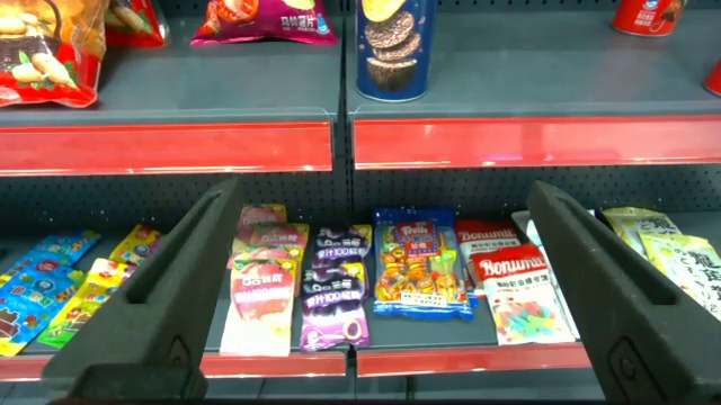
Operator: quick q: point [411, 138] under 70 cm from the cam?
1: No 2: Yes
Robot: 2: Yes
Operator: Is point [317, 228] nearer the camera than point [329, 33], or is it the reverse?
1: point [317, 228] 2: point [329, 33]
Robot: 2: point [329, 33]
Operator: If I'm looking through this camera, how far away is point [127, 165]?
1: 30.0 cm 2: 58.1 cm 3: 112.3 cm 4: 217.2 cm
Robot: 1: 30.0 cm
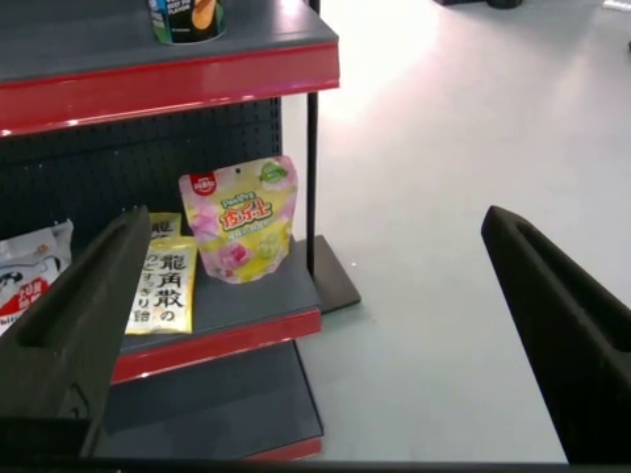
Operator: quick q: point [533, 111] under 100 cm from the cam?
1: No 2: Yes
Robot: 1: No
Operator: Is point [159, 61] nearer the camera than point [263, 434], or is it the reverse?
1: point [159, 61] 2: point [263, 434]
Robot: 1: point [159, 61]
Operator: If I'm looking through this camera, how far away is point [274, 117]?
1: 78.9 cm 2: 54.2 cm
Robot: 1: 78.9 cm
